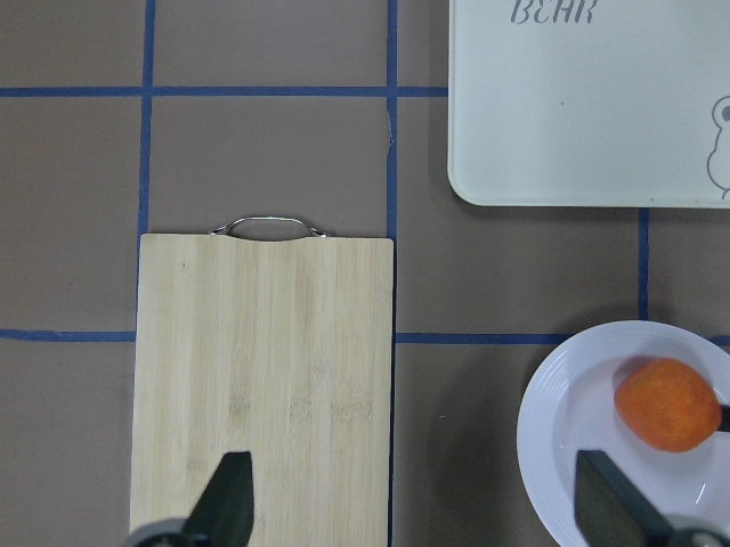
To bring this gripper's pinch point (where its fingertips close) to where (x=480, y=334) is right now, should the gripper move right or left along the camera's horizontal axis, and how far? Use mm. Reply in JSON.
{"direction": "right", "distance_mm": 93}

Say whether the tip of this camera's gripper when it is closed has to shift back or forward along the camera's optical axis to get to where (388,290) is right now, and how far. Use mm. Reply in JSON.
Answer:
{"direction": "forward", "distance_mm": 331}

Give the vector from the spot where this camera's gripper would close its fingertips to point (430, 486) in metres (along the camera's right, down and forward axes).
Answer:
(0.045, 0.142, 0.335)

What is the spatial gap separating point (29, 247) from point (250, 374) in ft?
0.822

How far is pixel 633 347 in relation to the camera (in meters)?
0.477

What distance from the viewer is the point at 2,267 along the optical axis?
50.9cm

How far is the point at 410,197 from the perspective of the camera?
50.5cm

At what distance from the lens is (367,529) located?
48.1 centimetres

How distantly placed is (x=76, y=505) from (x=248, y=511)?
1.514 feet

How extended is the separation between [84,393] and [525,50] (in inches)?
21.00

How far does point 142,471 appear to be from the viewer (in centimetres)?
48.6

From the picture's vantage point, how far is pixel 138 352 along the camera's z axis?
0.491m

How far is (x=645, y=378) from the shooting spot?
459mm

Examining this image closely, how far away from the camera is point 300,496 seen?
1.580ft

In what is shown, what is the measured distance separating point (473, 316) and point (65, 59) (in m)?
0.470

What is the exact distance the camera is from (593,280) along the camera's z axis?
1.650 ft

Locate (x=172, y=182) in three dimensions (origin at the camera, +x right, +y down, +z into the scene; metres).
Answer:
(-0.190, -0.087, 0.509)

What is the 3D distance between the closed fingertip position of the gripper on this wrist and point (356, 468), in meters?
0.345

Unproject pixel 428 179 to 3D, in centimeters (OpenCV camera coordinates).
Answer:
(5.6, -8.9, 50.5)

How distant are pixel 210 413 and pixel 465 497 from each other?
0.251 m

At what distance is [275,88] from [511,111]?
228 millimetres

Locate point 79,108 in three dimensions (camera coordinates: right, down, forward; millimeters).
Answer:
(-284, -160, 513)
